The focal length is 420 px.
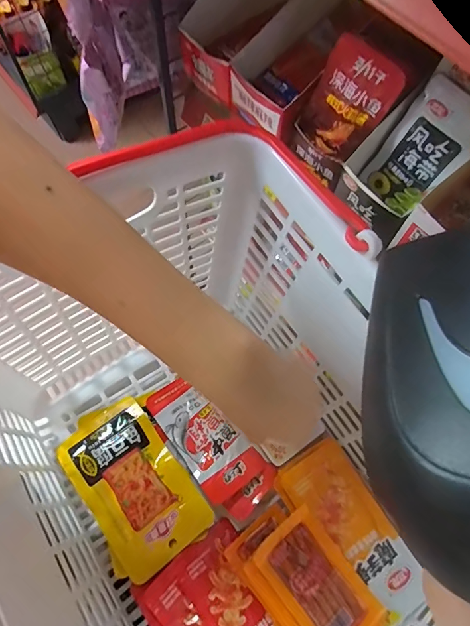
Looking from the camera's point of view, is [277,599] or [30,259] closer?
[30,259]

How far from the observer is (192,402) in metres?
0.446

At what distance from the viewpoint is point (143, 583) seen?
14.35 inches

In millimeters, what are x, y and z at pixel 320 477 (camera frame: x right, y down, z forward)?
(83, 159, 404)

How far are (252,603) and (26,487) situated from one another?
219 millimetres

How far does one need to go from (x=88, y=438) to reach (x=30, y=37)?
1161 millimetres

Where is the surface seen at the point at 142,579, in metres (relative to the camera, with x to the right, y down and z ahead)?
(-0.081, 0.233, 0.366)

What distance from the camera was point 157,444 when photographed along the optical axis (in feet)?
1.369

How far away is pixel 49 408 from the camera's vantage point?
428 millimetres

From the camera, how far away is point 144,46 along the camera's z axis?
0.489m

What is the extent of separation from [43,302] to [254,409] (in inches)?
7.92

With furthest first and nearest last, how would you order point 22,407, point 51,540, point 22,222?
point 22,407 → point 51,540 → point 22,222

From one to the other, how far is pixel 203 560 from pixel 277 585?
69mm

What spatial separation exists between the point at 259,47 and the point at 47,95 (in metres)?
0.934

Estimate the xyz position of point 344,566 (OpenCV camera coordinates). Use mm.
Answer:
(97, 227, 374)

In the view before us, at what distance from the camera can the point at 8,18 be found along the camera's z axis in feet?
3.669

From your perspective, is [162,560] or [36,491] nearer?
[36,491]

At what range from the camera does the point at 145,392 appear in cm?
44.6

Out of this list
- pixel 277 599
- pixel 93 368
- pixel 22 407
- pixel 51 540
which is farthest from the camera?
pixel 93 368

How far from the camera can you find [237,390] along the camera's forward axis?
25.4 centimetres

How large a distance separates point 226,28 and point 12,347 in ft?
1.419

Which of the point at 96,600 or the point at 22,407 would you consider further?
the point at 22,407

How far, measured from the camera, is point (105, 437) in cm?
41.3
